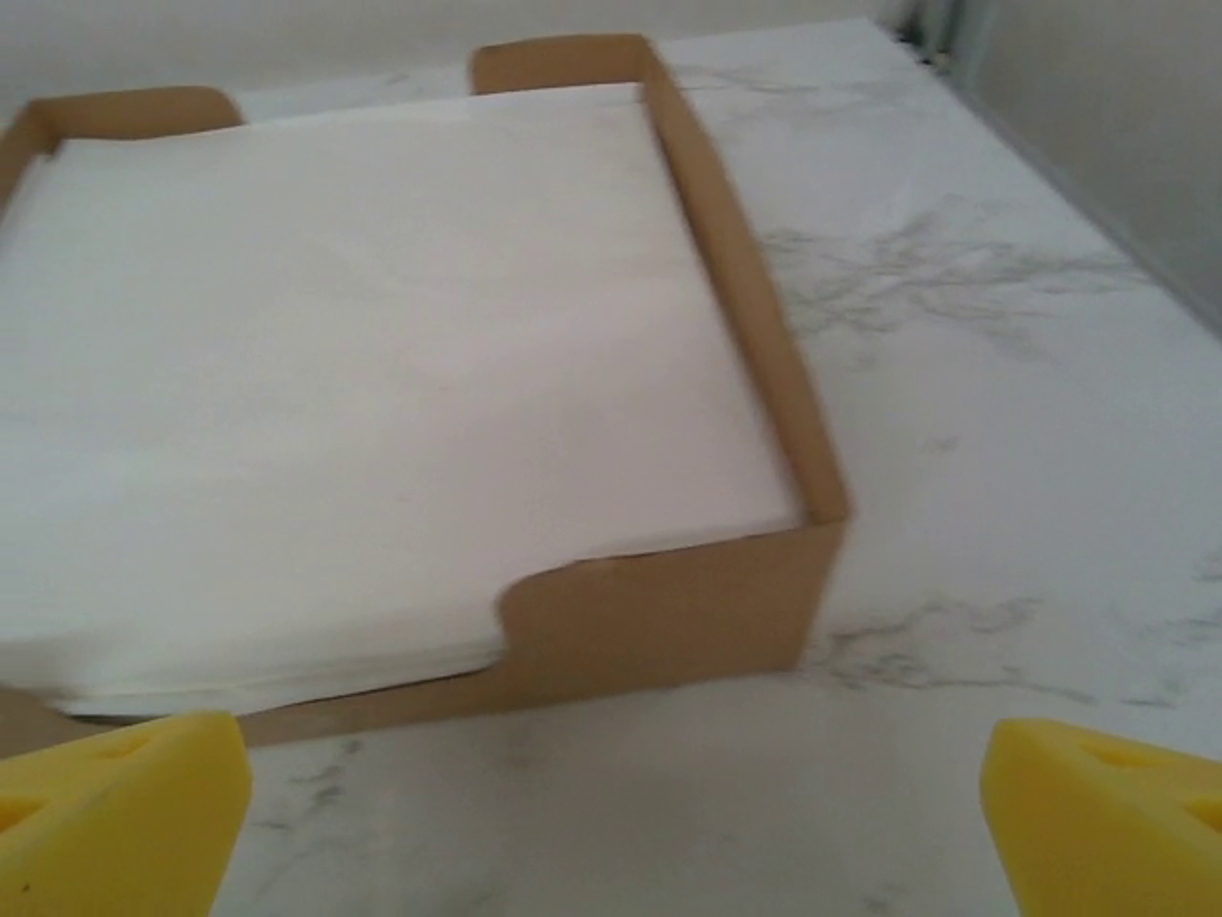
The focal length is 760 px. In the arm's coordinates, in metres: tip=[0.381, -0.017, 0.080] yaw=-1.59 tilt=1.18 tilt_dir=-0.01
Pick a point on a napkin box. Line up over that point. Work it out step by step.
Napkin box: pixel (669, 612)
Spot straight below the gripper: (630, 885)
Error right in the picture ≈ 0.009 m
Error up in the picture ≈ 0.038 m
Picture right, in the arm's axes = (cos(yaw), sin(yaw)) = (cos(-1.59), sin(-1.59)) = (-0.019, -1.000)
Picture up, in the arm's axes = (-sin(yaw), cos(yaw)) = (1.000, -0.019)
Move = error right · picture right + error up · picture up = 0.009 · (-0.019, -1.000) + 0.038 · (1.000, -0.019) = (0.038, -0.010) m
Target = tip + move = (0.381, -0.017) + (0.038, -0.010) = (0.419, -0.027) m
Distance to move = √(0.038² + (-0.010)²) = 0.039 m
Lined up before moving (within 0.02 m)? 0.039 ≥ 0.02, so no
